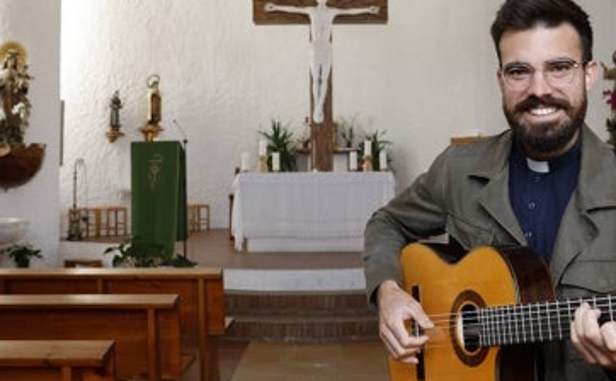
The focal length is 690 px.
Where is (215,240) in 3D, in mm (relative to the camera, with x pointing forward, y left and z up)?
(9010, 1188, -646)

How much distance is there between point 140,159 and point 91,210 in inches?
185

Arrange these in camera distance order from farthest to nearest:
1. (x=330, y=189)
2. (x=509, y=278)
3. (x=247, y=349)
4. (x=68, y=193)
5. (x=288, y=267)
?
1. (x=68, y=193)
2. (x=330, y=189)
3. (x=288, y=267)
4. (x=247, y=349)
5. (x=509, y=278)

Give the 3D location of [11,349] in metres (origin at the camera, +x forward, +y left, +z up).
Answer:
(2.16, 0.89, -0.48)

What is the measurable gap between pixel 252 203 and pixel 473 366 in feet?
20.9

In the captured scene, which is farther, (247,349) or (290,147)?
(290,147)

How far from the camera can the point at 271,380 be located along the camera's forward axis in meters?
4.39

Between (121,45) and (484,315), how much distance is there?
10057mm

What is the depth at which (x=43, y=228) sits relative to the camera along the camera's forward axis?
8.09m

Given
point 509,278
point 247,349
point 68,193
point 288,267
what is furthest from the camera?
point 68,193

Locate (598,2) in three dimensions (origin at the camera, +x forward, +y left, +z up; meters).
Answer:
(7.74, -3.38, 2.19)

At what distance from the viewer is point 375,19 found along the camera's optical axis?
26.9 feet

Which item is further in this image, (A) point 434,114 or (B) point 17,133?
(A) point 434,114

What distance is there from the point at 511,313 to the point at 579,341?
16cm

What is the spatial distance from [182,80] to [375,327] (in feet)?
21.0

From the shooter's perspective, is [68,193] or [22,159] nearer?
[22,159]

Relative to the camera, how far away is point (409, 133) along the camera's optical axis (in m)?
10.9

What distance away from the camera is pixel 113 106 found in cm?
1013

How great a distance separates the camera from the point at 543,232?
1.25 metres

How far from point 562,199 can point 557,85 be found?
23cm

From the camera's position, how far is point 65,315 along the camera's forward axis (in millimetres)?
3211

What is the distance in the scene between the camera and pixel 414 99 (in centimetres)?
1090

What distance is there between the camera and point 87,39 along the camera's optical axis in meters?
10.4
